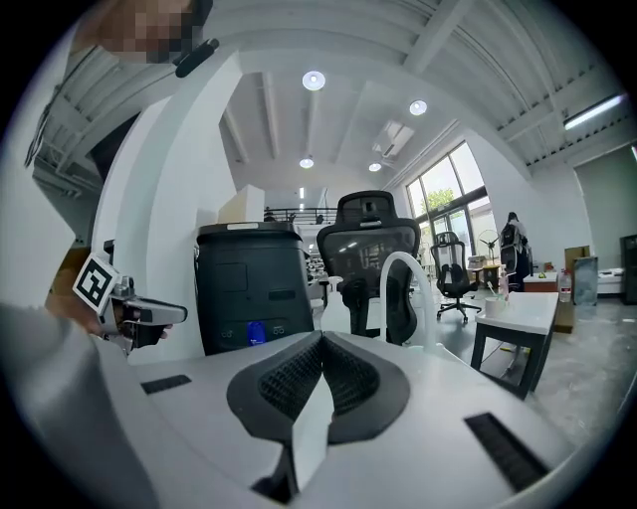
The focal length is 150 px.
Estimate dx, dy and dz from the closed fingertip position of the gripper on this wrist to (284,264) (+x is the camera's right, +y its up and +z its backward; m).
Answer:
(-0.165, 0.014, -0.569)

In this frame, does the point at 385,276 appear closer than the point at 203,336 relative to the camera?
Yes

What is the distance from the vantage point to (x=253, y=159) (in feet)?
19.137

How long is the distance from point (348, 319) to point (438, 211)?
6.235 metres

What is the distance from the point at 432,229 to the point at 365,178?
3722mm

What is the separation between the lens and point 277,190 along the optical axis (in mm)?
6172

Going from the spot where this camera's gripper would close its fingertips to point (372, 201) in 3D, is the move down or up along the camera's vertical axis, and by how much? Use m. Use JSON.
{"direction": "up", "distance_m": 0.315}

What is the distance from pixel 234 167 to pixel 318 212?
4.417 metres

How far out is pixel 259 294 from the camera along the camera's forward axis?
61.8 cm

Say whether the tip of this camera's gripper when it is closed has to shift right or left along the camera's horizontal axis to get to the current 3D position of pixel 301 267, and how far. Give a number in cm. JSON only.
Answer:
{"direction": "left", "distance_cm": 9.4}

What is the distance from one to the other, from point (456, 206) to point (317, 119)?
5.545 meters

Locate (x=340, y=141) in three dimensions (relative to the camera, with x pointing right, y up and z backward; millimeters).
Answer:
(762, 4611, -5152)

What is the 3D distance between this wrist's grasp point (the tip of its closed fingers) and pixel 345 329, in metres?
0.253

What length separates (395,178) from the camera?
5.584 m

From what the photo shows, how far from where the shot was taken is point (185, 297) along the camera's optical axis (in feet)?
1.460

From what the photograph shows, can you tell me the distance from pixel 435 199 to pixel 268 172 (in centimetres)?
696.3

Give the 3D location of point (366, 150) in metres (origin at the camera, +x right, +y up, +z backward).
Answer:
(1.888, 4.464, -5.433)

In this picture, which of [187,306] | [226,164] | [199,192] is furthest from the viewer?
[226,164]

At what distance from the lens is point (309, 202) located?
6511mm

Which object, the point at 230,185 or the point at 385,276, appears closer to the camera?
the point at 385,276

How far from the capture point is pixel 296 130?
4.707 meters

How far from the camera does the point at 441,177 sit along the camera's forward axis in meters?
4.219

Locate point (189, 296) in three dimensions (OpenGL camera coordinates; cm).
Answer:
(-51.9, -15.9, -46.9)

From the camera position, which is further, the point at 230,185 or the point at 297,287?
the point at 230,185

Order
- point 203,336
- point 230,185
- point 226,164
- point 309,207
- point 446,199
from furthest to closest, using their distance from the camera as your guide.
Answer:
point 309,207 > point 446,199 > point 230,185 > point 226,164 > point 203,336

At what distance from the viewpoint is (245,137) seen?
457.2cm

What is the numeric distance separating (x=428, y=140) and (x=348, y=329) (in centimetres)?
621.9
